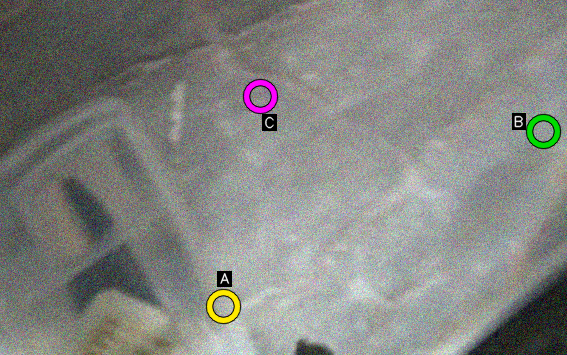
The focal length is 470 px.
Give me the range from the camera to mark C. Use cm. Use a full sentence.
The camera's distance to mark C comes out to 12.2 cm.
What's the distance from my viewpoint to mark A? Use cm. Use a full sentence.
Relative to the camera, mark A sits at a depth of 13.8 cm.
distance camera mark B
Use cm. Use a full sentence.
Mark B has a depth from the camera of 19.9 cm.
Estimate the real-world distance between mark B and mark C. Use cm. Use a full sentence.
In the real scene, mark B and mark C are separated by 12.1 cm, point to point.
